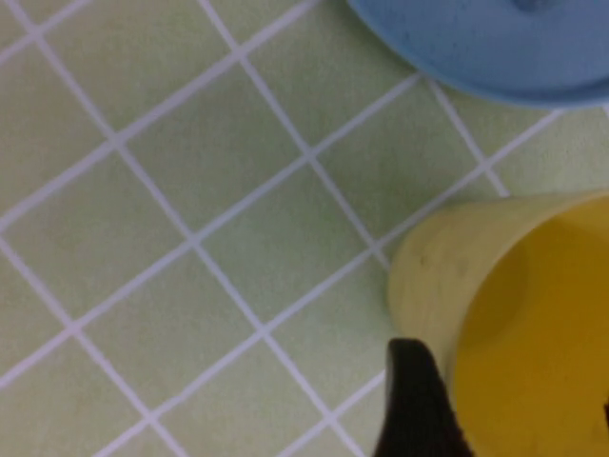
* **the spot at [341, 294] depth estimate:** 25.1 centimetres
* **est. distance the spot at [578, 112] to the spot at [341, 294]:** 13.3 centimetres
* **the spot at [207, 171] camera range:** 23.9 centimetres
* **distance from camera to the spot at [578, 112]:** 26.1 centimetres
